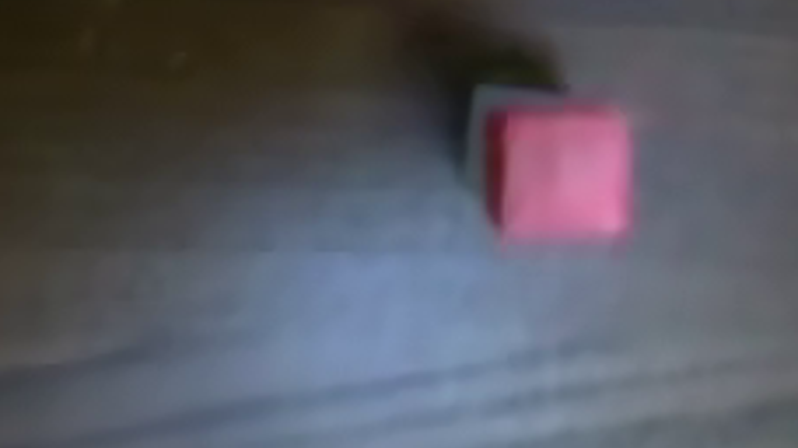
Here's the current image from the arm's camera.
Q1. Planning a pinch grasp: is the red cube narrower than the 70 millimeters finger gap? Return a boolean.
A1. True

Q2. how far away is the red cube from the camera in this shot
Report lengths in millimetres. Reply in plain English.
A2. Depth: 242 millimeters.

